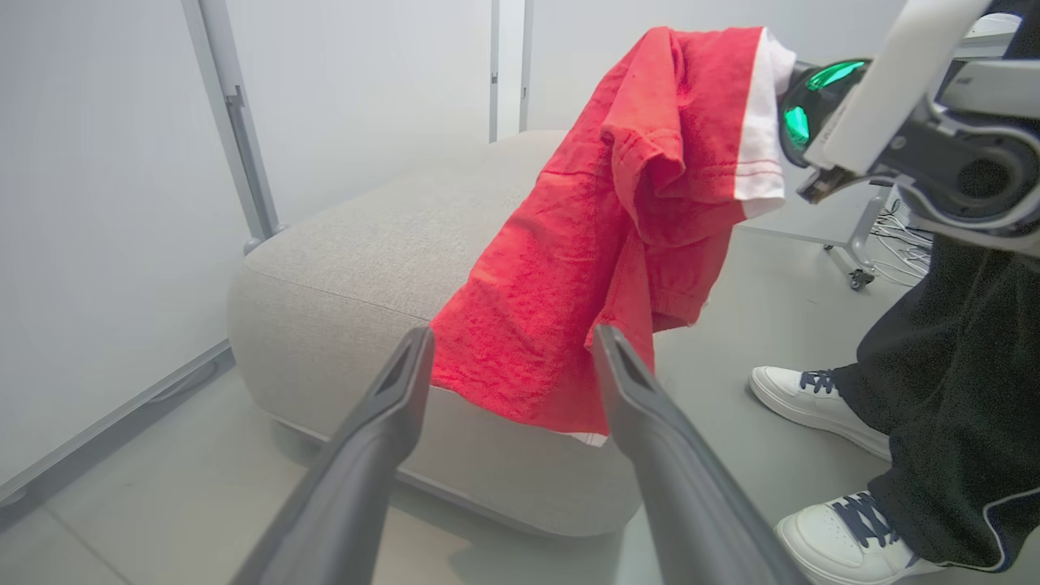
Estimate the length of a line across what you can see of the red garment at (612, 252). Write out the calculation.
True span ≈ 23.4 cm
Edges: (499, 413), (767, 33)
Apparent span = √((767 − 499)² + (413 − 33)²) = 465 px
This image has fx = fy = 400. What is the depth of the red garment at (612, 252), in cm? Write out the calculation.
Depth = focal length × true span ÷ apparent span = 400 × 23.4 ÷ 465 = 20.1 cm
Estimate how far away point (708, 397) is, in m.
0.755
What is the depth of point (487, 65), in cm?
147.9
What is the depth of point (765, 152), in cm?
15.7
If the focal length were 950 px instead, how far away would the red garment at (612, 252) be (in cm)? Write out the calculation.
Depth = focal length × true span ÷ apparent span = 950 × 23.4 ÷ 465 = 47.8 cm
